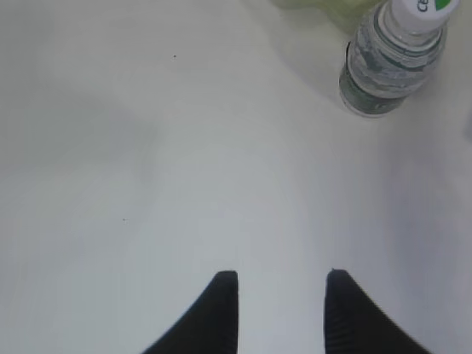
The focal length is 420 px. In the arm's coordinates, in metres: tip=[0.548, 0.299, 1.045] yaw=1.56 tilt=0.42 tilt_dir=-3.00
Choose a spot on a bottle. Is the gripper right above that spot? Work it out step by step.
Bottle: pixel (396, 47)
Where the gripper would land: (296, 242)
Gap right in the image ≈ 0.061 m
Gap up in the image ≈ 0.126 m
Image right, in the arm's axes = (cos(yaw), sin(yaw)) = (cos(1.56), sin(1.56)) = (0.011, 1.000)
Image up, in the arm's axes = (-sin(yaw), cos(yaw)) = (-1.000, 0.011)
Move = gap right × image right + gap up × image up = 0.061 × (0.011, 1.000) + 0.126 × (-1.000, 0.011) = (-0.125, 0.062) m
New position = tip + move = (0.548, 0.299) + (-0.125, 0.062) = (0.423, 0.361) m
Length of the move = √((-0.125)² + 0.062²) = 0.140 m
Lined up (within 0.02 m)? 0.140 ≥ 0.02, so no
